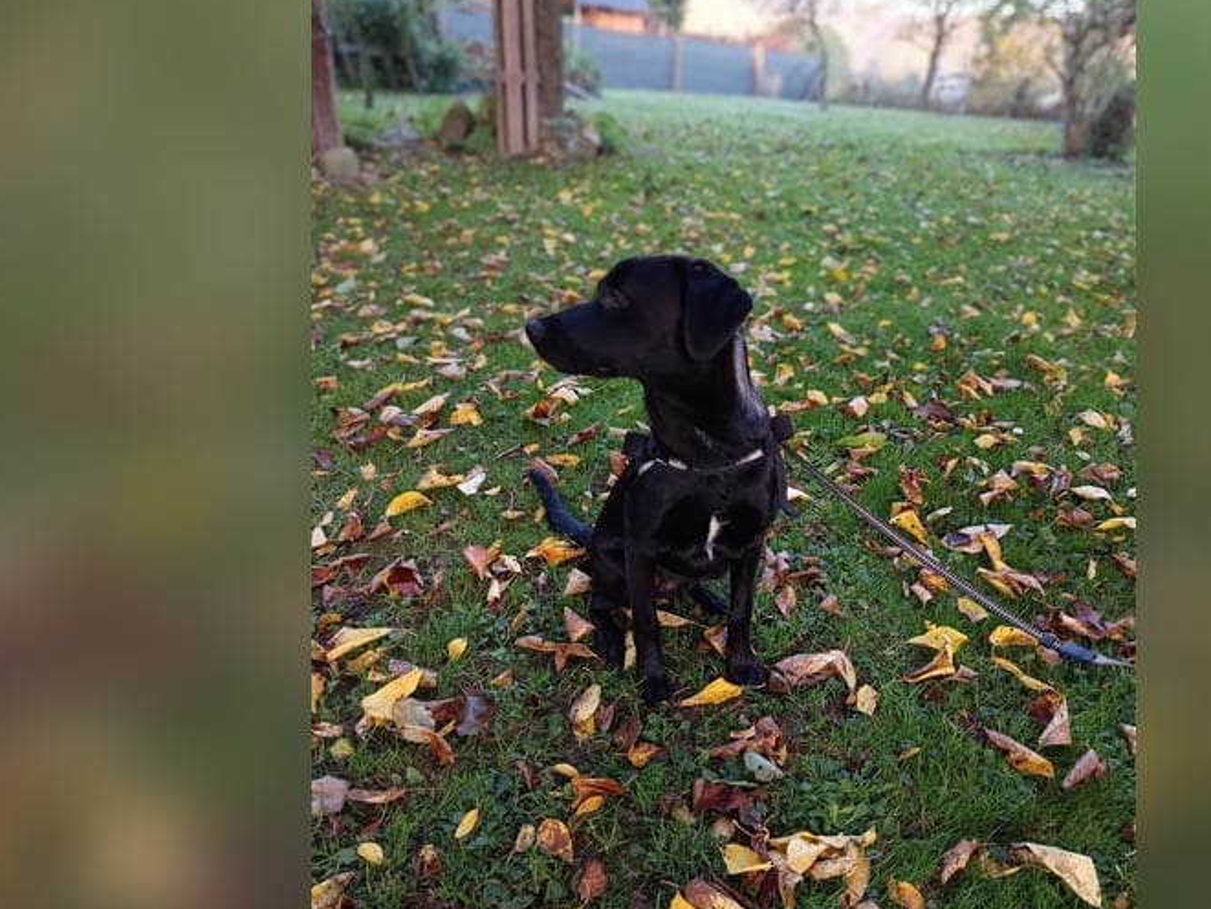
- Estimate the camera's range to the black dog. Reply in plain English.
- Depth: 1.33 metres.
